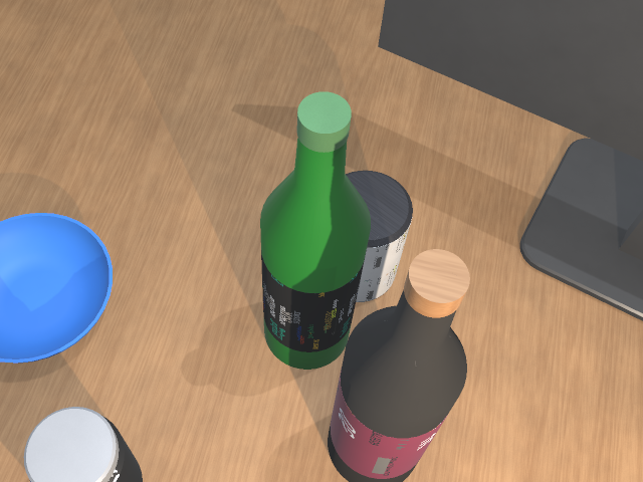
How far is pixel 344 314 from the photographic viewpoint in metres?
0.599

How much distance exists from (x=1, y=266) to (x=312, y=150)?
15.57 inches

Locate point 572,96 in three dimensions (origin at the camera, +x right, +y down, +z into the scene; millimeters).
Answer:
(209, -121, 660)

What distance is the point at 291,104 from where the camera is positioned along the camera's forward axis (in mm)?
820

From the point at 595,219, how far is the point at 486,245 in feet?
0.353

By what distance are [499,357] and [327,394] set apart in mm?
156

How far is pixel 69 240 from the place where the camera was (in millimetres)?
705

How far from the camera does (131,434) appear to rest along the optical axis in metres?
0.636

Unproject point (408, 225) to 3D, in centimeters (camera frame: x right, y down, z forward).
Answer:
(7.0, -1.3, 62.6)

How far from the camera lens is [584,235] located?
744mm

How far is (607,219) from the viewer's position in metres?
0.754

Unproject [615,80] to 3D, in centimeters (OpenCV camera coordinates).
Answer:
(23.2, -12.7, 62.6)

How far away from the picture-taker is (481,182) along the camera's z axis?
782 millimetres

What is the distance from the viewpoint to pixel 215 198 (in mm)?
757

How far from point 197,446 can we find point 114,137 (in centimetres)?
33.6

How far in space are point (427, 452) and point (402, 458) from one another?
109 millimetres

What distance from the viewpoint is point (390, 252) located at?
0.635m
